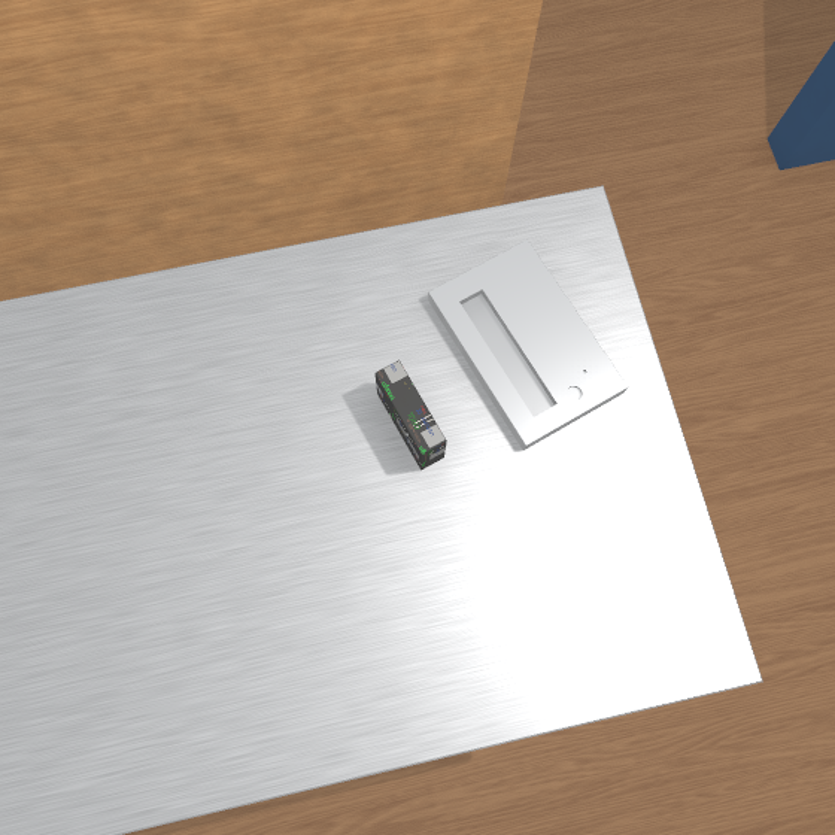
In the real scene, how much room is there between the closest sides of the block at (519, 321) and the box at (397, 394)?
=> 81 mm
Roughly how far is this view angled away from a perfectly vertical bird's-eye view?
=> 16°
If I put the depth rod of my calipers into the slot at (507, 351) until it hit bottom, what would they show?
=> 13 mm
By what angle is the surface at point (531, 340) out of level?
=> 0°
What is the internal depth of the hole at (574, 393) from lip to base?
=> 4 mm
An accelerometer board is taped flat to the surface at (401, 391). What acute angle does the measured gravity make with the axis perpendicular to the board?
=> 0°
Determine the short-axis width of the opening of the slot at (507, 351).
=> 32 mm
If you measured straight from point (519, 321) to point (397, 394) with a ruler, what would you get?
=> 185 mm
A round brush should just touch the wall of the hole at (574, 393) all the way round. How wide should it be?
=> 18 mm
